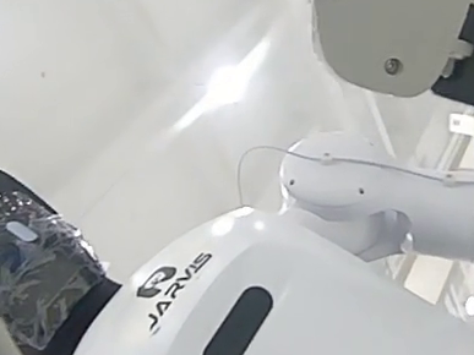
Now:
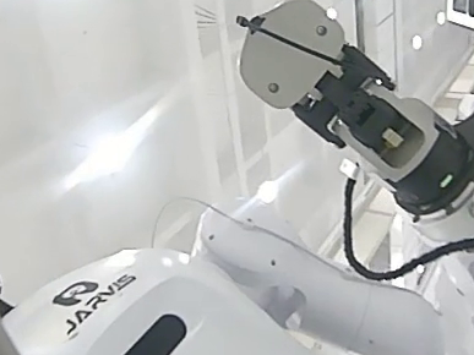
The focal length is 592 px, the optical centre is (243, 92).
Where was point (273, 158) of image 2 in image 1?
hidden
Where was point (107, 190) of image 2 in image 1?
[229, 123]
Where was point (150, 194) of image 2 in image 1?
[271, 117]
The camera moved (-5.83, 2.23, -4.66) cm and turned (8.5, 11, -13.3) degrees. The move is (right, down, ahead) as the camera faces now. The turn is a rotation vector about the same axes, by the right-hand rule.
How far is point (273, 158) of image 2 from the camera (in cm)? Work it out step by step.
Match in image 1: hidden, so can't triangulate
Depth ≈ 548.5 cm
